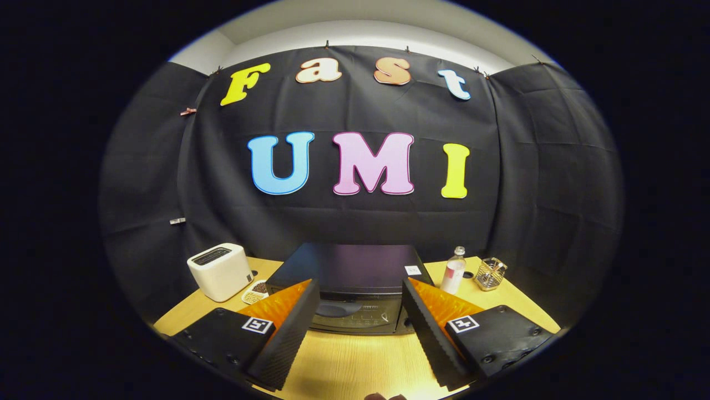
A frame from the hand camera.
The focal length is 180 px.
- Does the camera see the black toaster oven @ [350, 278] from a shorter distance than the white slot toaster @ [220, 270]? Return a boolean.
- true
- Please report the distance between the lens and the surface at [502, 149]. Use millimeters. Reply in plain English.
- The distance from the camera to the surface at [502, 149] is 811 millimeters.
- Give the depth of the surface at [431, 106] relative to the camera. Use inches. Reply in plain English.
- From where the picture was taken, the surface at [431, 106] is about 30.7 inches away.
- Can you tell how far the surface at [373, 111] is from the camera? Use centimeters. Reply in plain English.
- The surface at [373, 111] appears at a camera distance of 76.7 centimeters.
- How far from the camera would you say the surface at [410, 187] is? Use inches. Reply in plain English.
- The distance between the lens and the surface at [410, 187] is 32.5 inches.
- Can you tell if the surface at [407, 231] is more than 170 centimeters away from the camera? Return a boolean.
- false
